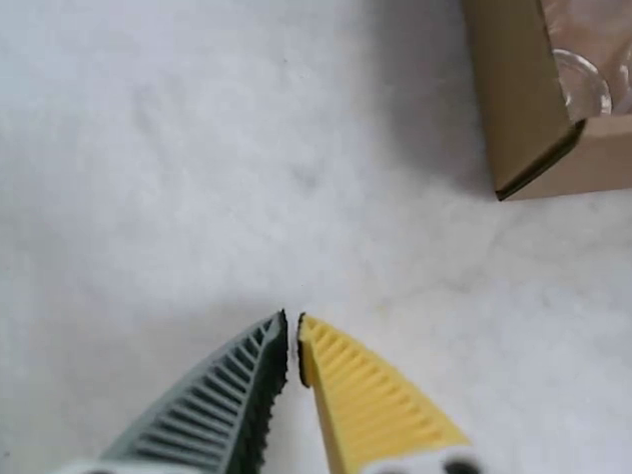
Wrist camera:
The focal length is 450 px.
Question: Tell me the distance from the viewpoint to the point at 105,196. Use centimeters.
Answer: ~15.7 centimeters

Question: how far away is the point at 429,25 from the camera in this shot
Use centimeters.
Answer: ~16.2 centimeters

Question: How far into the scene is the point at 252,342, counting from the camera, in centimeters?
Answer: ~10.9 centimeters

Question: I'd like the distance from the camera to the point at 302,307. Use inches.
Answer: ~5.8 inches

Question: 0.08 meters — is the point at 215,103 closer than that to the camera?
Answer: no

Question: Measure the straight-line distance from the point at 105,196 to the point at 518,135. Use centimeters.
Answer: ~13.3 centimeters

